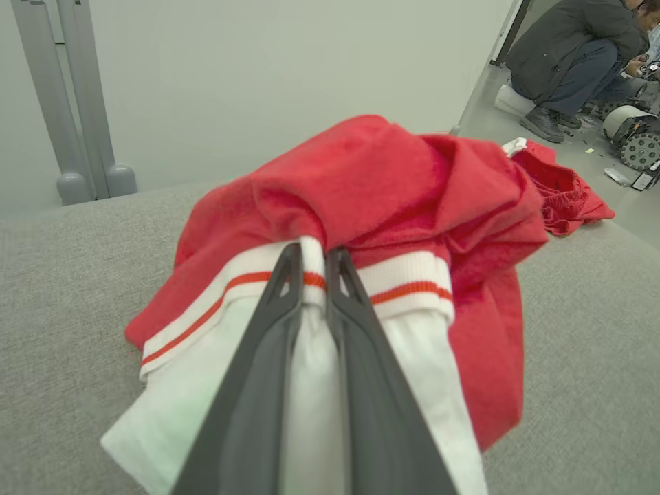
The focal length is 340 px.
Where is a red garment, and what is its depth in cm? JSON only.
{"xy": [574, 207], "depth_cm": 35.6}
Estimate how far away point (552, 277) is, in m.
0.294
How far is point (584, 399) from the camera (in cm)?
20.3
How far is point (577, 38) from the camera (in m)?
1.744
